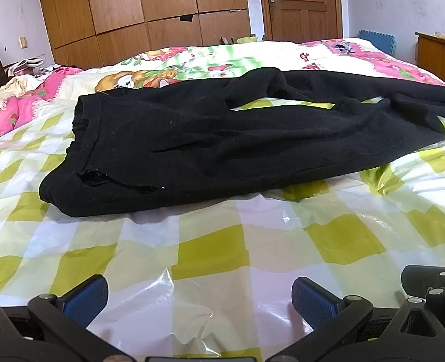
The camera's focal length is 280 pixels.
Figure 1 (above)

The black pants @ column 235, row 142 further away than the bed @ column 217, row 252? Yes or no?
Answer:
Yes.
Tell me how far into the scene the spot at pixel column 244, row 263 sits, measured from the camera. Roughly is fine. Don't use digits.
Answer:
Nineteen centimetres.
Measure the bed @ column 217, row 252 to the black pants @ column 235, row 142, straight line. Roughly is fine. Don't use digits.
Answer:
Sixteen centimetres.
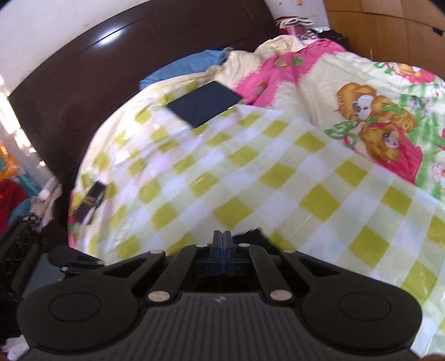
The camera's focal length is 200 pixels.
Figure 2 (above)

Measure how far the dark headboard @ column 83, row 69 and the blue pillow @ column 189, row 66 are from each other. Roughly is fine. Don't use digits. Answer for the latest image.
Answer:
Fifty centimetres.
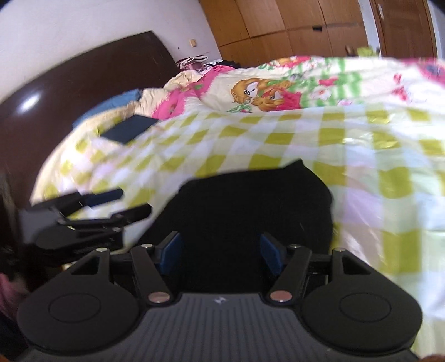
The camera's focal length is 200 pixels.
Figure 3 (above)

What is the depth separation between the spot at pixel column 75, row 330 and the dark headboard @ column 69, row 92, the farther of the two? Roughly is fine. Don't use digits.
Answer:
Seventy-seven centimetres.
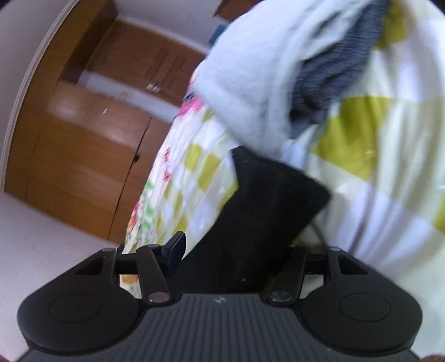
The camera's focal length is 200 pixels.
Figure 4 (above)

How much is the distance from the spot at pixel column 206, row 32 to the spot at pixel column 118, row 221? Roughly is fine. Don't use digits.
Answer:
Two hundred fifty-one centimetres.
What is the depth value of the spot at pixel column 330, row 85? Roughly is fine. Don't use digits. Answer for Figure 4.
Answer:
Eleven centimetres.
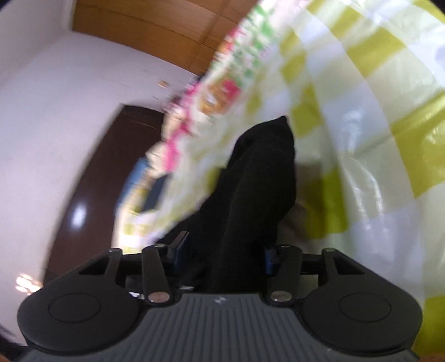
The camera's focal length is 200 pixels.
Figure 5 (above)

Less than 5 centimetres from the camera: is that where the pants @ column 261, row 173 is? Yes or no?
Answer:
No.
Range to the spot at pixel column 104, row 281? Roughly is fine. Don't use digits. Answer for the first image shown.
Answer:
Twelve centimetres.
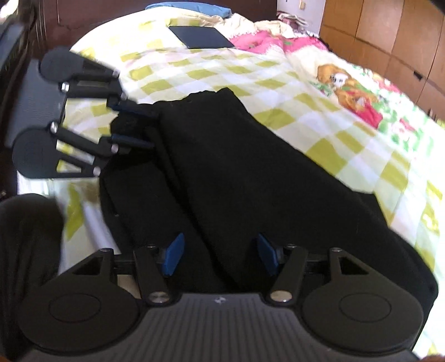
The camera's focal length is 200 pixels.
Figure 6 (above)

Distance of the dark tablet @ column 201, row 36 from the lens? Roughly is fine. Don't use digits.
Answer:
Sixty-three centimetres.
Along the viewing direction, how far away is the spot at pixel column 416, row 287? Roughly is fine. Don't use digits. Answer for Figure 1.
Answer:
Thirteen centimetres.
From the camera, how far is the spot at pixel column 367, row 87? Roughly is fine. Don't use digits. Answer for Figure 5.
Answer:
Twelve centimetres.
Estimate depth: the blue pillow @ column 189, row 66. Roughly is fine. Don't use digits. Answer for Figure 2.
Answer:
Seventy-two centimetres.
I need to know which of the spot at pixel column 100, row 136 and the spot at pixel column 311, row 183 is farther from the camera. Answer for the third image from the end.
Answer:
The spot at pixel column 100, row 136.
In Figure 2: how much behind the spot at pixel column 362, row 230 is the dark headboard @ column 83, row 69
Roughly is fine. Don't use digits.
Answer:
Forty-one centimetres.
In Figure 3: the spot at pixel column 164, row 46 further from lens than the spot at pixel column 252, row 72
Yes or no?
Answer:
Yes.
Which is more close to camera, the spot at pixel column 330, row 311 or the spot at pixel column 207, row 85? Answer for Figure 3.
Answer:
The spot at pixel column 330, row 311.
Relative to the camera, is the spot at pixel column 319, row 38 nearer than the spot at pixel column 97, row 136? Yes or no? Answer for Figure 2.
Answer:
No.
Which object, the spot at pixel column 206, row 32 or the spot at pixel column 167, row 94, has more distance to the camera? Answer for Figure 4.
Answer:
The spot at pixel column 167, row 94.
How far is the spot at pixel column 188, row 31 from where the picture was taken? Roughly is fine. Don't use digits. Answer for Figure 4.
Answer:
Two hundred seven centimetres.
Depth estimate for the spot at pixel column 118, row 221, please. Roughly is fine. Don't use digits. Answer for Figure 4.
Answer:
Two hundred twenty-six centimetres.
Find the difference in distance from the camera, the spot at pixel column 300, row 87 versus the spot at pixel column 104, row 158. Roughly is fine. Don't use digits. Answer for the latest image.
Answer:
Twenty-four centimetres.
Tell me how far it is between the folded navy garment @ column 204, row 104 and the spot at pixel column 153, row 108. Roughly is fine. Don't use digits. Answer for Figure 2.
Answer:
Eighteen centimetres.
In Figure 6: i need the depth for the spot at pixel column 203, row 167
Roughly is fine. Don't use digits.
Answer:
Sixteen centimetres.
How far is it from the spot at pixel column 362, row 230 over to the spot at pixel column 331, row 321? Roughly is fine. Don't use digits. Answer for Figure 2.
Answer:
Twenty-eight centimetres.
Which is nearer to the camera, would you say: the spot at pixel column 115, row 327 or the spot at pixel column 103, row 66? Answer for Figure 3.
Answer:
The spot at pixel column 115, row 327.
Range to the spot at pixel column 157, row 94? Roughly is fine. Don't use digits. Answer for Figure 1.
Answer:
Fifty-three centimetres.
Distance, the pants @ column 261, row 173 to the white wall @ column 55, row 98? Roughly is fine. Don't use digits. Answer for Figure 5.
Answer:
Two hundred eight centimetres.
